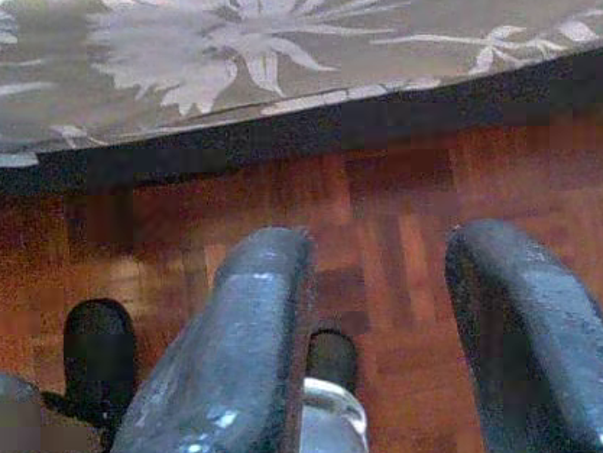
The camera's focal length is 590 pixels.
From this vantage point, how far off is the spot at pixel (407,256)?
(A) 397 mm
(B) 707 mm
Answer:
(B) 707 mm
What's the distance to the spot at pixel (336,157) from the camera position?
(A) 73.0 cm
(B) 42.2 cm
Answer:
(A) 73.0 cm
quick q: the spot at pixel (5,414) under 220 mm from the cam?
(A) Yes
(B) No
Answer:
(B) No
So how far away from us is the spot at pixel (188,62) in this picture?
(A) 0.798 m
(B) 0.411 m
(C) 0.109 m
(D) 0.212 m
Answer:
(B) 0.411 m
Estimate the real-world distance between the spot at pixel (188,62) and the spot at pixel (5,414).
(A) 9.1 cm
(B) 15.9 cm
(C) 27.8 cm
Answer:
(C) 27.8 cm
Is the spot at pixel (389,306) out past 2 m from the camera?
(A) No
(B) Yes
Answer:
(A) No
